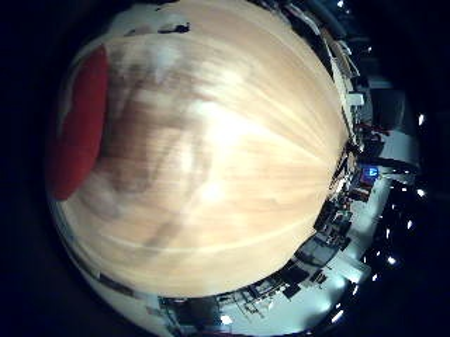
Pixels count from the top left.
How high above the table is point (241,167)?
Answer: 0.0 centimeters
